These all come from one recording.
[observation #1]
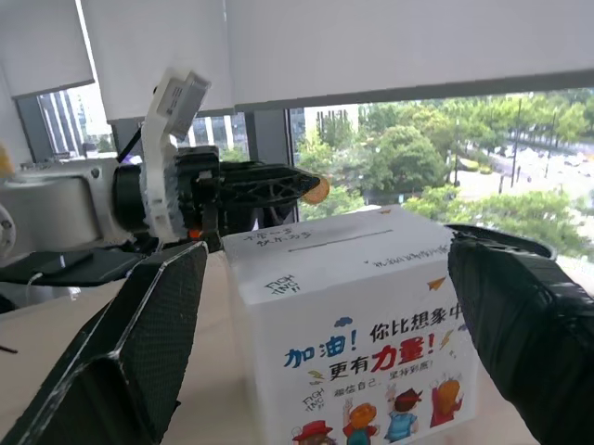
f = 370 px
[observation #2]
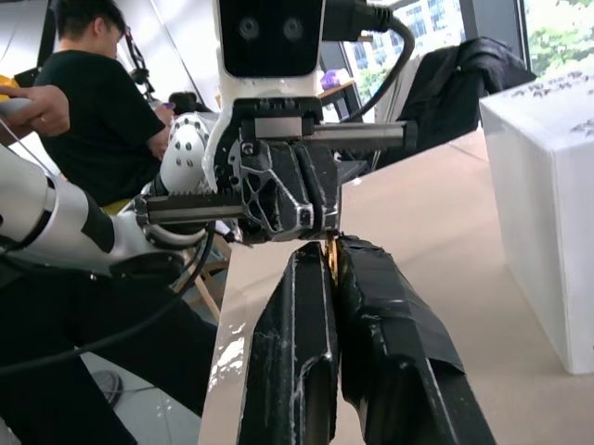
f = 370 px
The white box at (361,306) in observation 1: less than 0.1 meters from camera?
nope
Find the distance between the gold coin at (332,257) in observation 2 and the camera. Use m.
about 0.085 meters
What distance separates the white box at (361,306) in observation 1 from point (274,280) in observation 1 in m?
about 0.053 meters
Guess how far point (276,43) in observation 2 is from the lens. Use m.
about 0.142 meters
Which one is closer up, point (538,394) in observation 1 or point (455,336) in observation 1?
point (538,394) in observation 1
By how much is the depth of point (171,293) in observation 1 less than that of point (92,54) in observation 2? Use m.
0.866 meters
